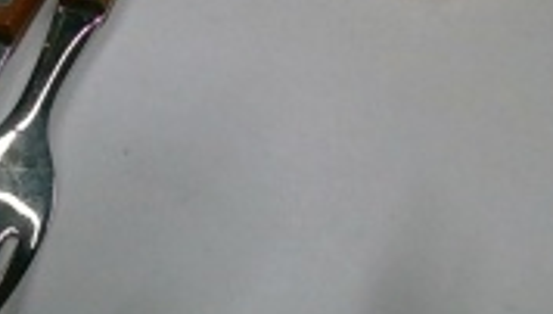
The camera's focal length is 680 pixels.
**Question:** Depth estimate for the spot at (324, 188), please. [cm]
**Answer:** 16.0 centimetres.

**Question:** Compute the depth of the spot at (246, 312) in camera coordinates. [cm]
**Answer:** 13.8 centimetres.

**Question:** How much is the distance from the wooden-handled fork at (7, 191) to the spot at (324, 188)? [cm]
**Answer:** 7.1 centimetres.

